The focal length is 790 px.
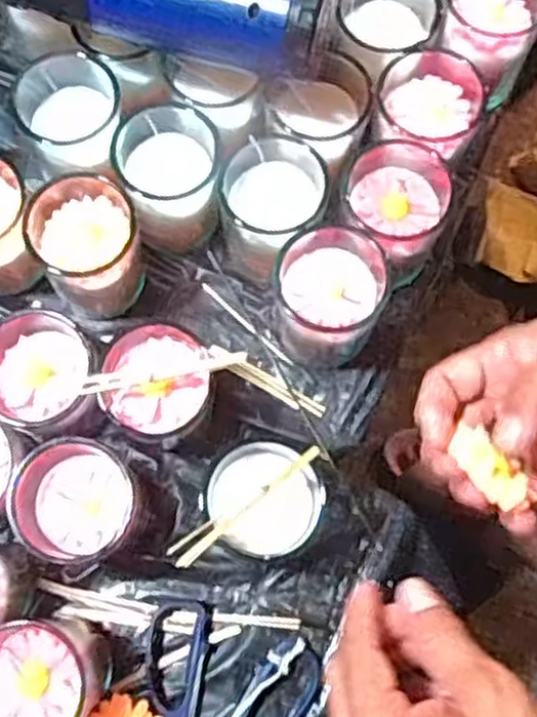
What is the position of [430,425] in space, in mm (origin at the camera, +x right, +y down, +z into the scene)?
(82, 34, 407)

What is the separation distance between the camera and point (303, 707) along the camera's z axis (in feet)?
1.667

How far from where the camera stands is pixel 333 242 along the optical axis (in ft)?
1.710

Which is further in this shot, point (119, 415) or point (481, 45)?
point (481, 45)

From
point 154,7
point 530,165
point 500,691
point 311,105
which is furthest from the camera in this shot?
point 530,165

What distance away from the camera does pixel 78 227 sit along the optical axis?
1.712 feet

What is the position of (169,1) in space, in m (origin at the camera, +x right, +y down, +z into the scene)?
(-0.061, -0.218, 0.480)

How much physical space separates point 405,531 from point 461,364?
0.568 ft

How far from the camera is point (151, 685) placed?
20.07 inches

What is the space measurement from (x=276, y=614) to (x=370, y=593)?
163 mm

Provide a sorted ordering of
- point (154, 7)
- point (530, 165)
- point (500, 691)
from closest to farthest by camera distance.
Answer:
point (500, 691)
point (154, 7)
point (530, 165)

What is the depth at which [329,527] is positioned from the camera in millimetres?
543

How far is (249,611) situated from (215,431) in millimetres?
124

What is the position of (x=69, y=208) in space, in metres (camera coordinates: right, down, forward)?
(-0.135, -0.101, 0.525)

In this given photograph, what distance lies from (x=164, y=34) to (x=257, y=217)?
134 mm

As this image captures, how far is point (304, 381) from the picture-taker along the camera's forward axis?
568mm

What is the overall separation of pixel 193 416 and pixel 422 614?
0.618 ft

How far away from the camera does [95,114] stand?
59.1cm

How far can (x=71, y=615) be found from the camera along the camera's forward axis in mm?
519

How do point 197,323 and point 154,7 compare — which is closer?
point 154,7

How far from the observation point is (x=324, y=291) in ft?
1.680

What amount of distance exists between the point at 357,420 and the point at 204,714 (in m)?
0.219

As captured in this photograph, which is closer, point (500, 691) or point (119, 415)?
point (500, 691)
